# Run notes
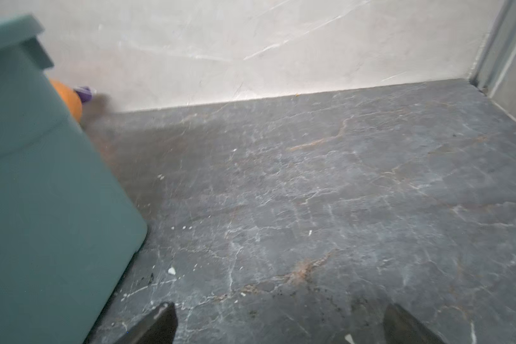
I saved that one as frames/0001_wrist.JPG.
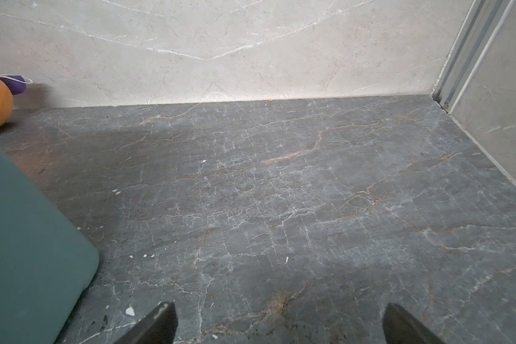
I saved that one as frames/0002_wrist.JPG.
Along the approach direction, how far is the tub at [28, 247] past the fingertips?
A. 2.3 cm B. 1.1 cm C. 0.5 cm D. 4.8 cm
D
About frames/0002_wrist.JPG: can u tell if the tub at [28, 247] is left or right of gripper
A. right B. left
B
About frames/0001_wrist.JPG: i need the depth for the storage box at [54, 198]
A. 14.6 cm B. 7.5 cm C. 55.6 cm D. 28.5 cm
A
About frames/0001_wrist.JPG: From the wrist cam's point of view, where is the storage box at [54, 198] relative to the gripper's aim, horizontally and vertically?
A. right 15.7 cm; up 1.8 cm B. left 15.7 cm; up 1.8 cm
B
